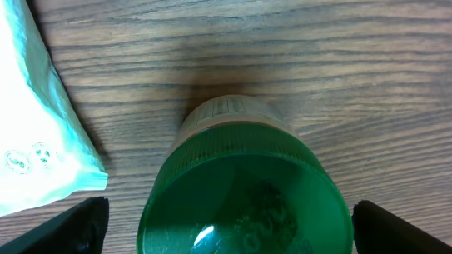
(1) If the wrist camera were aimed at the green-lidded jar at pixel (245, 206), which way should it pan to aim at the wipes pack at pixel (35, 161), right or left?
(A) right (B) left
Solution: B
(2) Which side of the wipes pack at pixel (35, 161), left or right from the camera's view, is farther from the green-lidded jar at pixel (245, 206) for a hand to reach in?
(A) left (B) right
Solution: A
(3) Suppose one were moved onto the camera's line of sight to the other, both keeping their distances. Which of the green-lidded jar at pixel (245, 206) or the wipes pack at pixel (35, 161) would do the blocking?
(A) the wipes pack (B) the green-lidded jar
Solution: B
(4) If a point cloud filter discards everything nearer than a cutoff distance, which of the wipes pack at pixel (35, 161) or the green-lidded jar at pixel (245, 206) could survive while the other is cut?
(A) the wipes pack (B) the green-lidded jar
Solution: A
